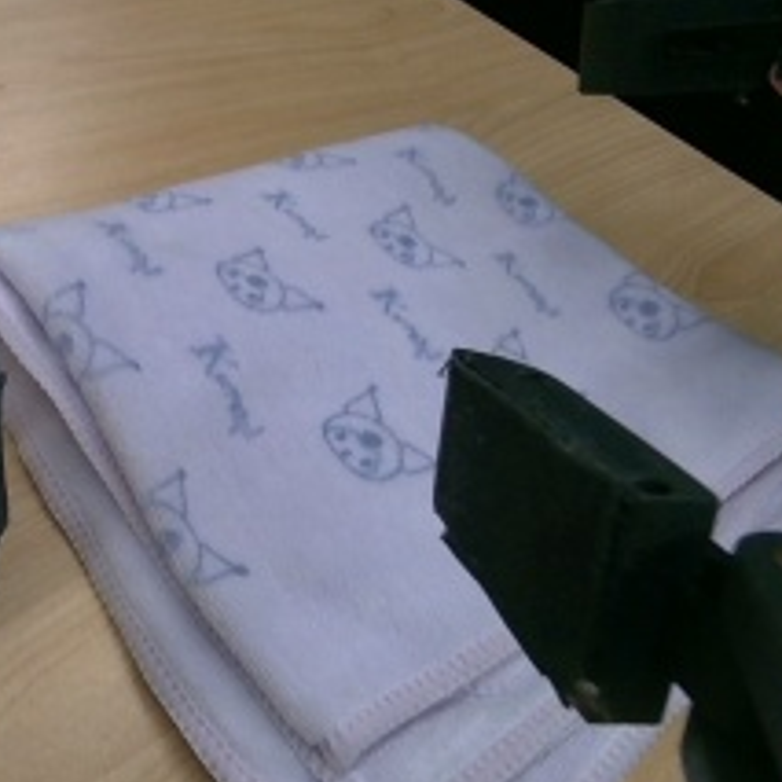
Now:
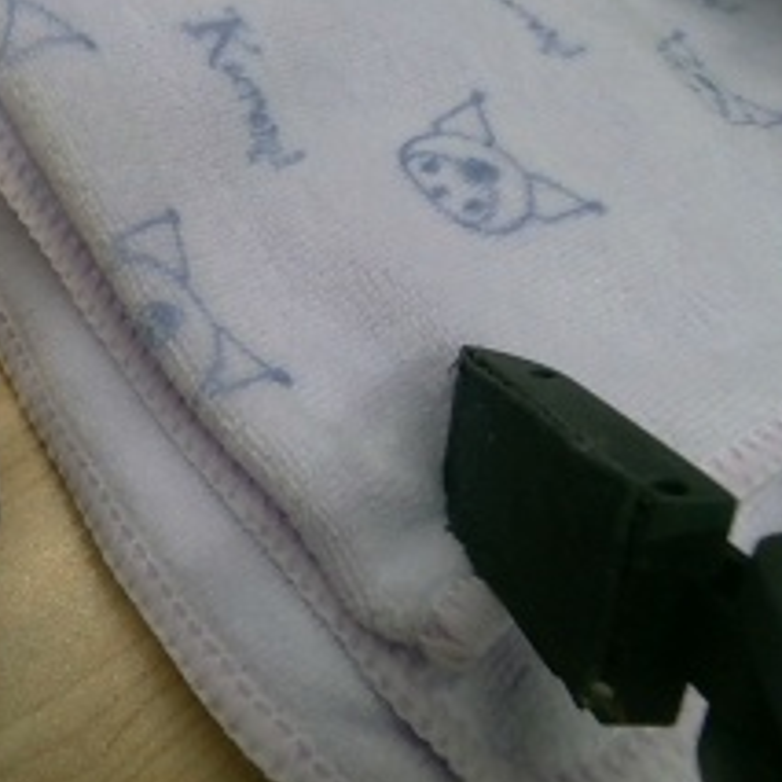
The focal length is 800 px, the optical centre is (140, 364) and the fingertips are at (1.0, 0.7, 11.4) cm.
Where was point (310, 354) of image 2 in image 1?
[261, 554]
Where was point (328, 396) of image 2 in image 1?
[270, 581]
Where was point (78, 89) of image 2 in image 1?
[130, 397]
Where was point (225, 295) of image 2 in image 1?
[212, 521]
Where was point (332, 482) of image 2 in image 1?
[270, 636]
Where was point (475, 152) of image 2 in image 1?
[368, 426]
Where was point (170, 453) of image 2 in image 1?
[181, 615]
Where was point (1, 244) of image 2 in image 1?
[81, 479]
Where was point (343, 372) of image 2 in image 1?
[280, 566]
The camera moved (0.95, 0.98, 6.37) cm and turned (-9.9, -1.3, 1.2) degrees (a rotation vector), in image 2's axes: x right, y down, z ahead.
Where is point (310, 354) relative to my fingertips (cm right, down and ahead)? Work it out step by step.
Same point in image 1: (261, 554)
Lens distortion: small
Corrected for the turn = (261, 554) rotated by (9.9, 1.3, -1.2) degrees = (279, 410)
Parallax in y = 410 - 354 = 56 px
Pixels from centre = 410 - 364 = 46 px
Depth = (focal length * move down - pixels from centre * move ahead) / parallax = (800 * 0.98 - 46 * 6.37) / 56 = (784 - 293.02) / 56 = 490.98 / 56 = 8.8 cm
Right of the camera = (x - centre x) * depth / focal length = (310 - 140) * 8.8 / 800 = 1.9 cm
Down from the camera = (y - centre y) * depth / focal length = (354 - 364) * 8.8 / 800 = -0.1 cm
From the fingertips = (right, down, depth) - fingertips = (1.9, -0.1, 8.8) - (1.0, 0.7, 11.4) = (0.9, -0.8, -2.6) cm
Between the fingers? maybe
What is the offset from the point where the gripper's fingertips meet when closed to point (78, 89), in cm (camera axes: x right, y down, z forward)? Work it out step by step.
Same point in image 1: (130, 397)
Lens distortion: small
Corrected for the turn = (130, 397) rotated by (9.9, 1.3, -1.2) degrees = (147, 258)
Parallax in y = 258 - 89 = 169 px
Pixels from centre = 258 - 364 = -106 px
Depth = (focal length * move down - pixels from centre * move ahead) / parallax = (800 * 0.98 - (-106) * 6.37) / 169 = (784 - (-675.22)) / 169 = 1459.22 / 169 = 8.6 cm
Right of the camera = (x - centre x) * depth / focal length = (78 - 140) * 8.6 / 800 = -0.7 cm
Down from the camera = (y - centre y) * depth / focal length = (89 - 364) * 8.6 / 800 = -3.0 cm
From the fingertips = (right, down, depth) - fingertips = (-0.7, -3.0, 8.6) - (1.0, 0.7, 11.4) = (-1.7, -3.7, -2.8) cm
Between the fingers? no
